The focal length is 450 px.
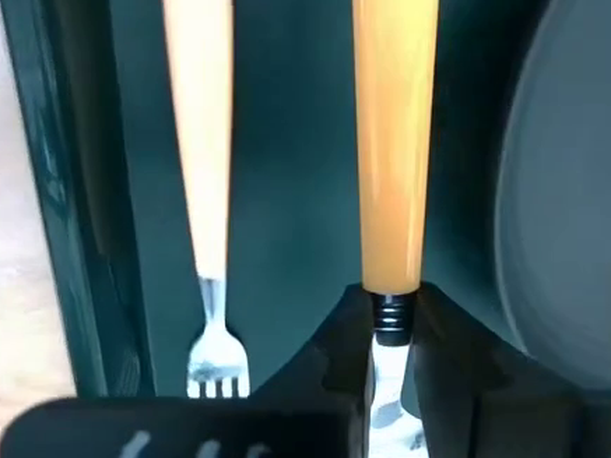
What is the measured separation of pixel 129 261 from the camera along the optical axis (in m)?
0.17

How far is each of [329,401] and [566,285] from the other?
0.21 meters

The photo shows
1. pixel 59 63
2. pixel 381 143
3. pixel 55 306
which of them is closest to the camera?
pixel 381 143

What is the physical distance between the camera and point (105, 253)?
0.557 feet

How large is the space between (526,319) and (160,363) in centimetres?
16.0

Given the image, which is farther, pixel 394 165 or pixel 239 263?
pixel 239 263

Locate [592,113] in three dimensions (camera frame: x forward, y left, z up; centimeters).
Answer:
(17.6, -11.8, 4.8)

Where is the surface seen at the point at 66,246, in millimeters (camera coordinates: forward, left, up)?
(166, 84, -6)

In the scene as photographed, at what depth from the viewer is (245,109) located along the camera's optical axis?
0.523ft

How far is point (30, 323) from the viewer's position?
17.6 centimetres

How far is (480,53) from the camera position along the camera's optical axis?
164 mm

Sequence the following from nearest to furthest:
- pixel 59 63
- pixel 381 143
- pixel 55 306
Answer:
pixel 381 143 < pixel 59 63 < pixel 55 306

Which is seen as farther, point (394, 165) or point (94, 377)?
point (94, 377)

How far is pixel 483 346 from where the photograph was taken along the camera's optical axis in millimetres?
70

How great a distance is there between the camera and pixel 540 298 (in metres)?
0.20

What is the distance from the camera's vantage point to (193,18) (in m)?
0.14

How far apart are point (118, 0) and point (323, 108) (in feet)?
0.24

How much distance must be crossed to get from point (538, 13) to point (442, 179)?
0.231 ft

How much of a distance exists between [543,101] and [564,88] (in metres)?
0.01

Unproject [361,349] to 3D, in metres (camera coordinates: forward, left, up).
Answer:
(0.071, -0.009, -0.019)

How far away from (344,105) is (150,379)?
0.440ft

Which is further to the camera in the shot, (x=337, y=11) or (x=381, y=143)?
(x=337, y=11)

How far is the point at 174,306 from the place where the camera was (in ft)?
0.60
